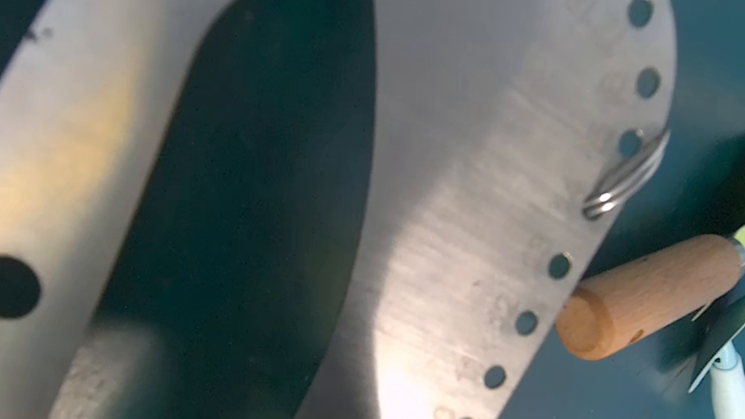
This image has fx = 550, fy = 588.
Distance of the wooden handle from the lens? about 16.7 cm
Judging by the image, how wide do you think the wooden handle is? about 2.1 cm
